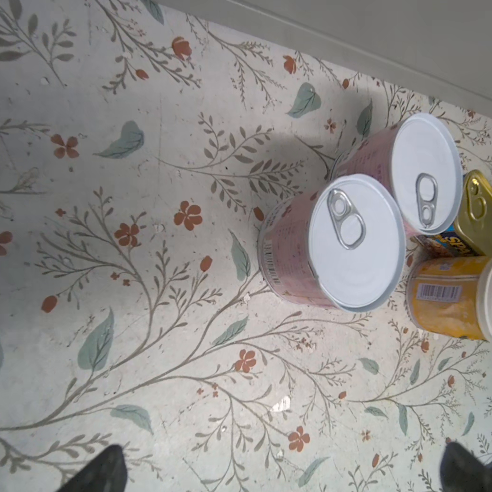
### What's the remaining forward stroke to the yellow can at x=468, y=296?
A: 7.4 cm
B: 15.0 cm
B

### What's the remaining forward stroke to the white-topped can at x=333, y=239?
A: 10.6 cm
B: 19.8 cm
A

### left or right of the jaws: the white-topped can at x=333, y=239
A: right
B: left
A

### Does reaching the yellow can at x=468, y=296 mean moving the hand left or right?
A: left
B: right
B

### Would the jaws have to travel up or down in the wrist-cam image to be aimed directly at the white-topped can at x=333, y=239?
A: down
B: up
B

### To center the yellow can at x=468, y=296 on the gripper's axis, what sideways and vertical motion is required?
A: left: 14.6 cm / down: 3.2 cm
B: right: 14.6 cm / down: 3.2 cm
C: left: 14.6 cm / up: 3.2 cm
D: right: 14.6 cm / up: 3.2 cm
B

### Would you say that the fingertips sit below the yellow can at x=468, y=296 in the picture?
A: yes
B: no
A

